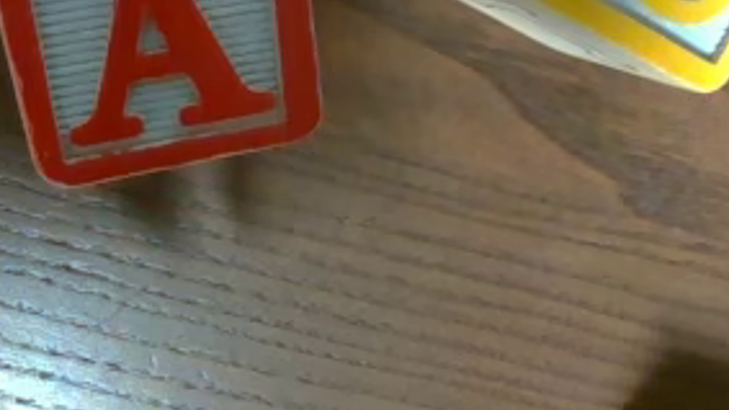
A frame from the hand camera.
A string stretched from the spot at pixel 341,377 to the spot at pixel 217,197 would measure 4 centimeters.
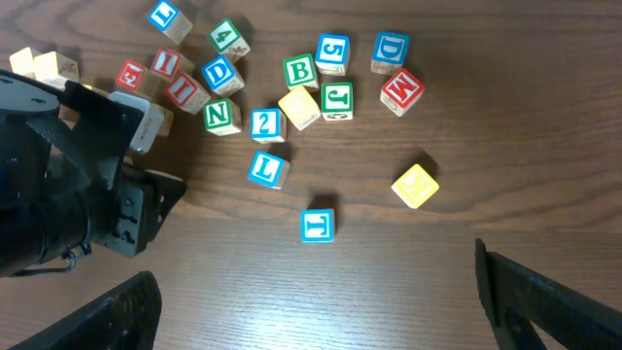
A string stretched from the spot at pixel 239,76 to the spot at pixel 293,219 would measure 17 centimeters.
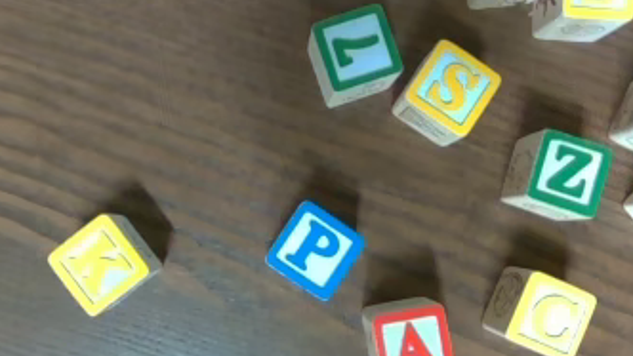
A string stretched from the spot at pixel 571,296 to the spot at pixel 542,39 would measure 12 centimeters.
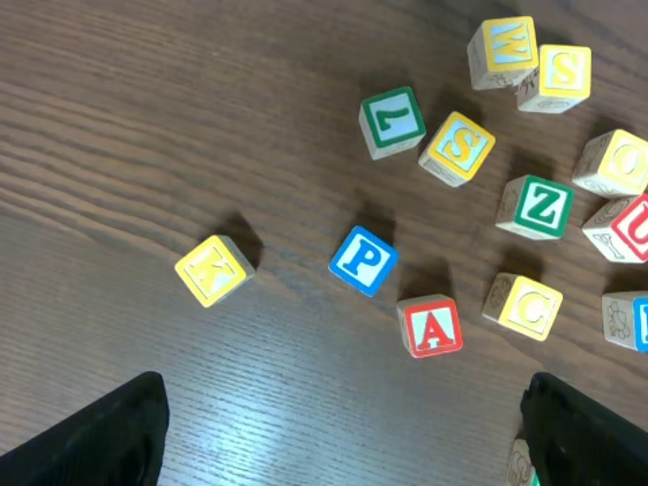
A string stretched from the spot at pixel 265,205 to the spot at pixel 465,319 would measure 14 centimeters.
